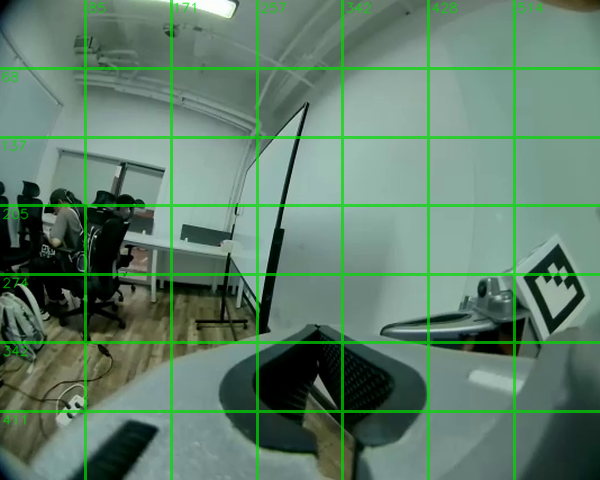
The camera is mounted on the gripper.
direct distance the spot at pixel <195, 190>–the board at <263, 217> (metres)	2.41
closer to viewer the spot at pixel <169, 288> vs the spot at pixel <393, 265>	spot at pixel <393, 265>
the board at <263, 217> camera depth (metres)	0.81
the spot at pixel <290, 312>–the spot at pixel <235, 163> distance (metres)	2.67
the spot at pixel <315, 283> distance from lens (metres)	1.27
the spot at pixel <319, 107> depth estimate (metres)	1.86
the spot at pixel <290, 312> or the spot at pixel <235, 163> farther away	spot at pixel <235, 163>
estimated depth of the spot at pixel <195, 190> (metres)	2.54
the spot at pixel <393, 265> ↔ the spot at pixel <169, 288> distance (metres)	3.06
